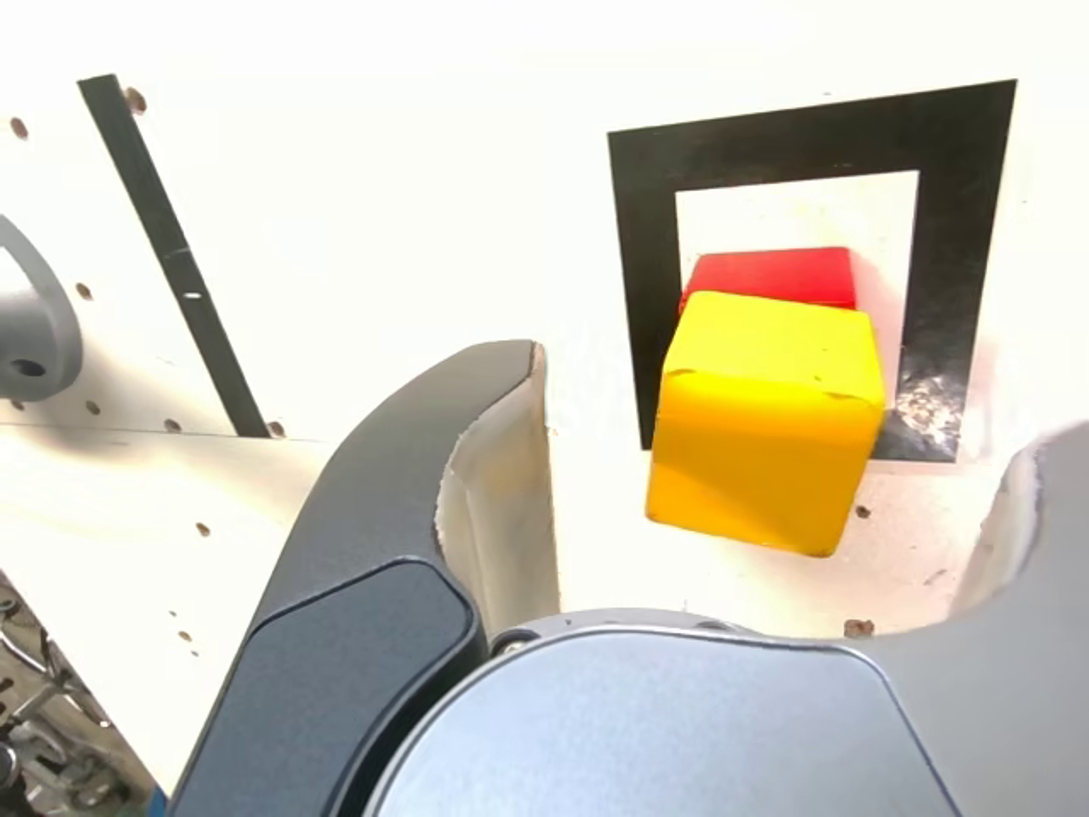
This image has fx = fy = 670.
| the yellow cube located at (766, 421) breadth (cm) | 4 |
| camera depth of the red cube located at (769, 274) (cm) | 17 |
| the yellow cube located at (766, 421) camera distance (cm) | 12 |
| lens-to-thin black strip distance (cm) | 26 |
